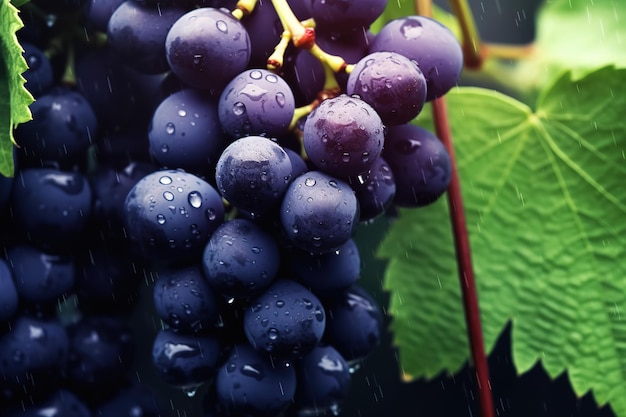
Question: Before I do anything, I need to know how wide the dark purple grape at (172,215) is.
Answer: 19 mm

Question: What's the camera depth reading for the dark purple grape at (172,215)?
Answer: 246 mm

